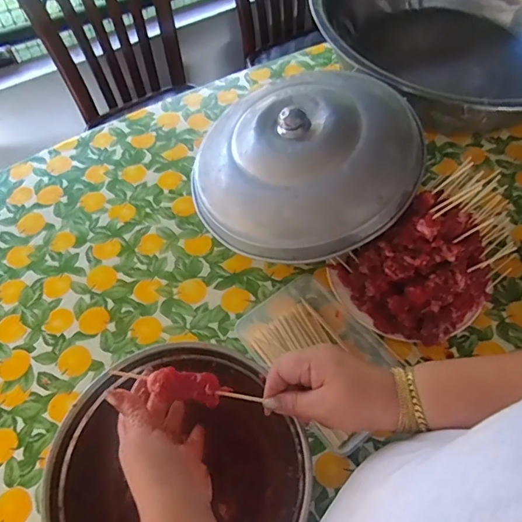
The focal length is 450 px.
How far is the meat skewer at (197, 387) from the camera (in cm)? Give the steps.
Edge pixels: (112, 371), (264, 402)
True size ≈ 15.2 cm
Size in the image = √((264 - 112)² + (402 - 371)²) = 155 px
Distance = focal length · true size / size in the image = 450 · 15.2 / 155 = 44.1 cm
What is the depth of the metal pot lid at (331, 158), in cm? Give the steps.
Edge pixels: (192, 168), (424, 168)
True size ≈ 35.6 cm
Size in the image = 424 - 192 = 232 px
Distance = focal length · true size / size in the image = 450 · 35.6 / 232 = 69.1 cm
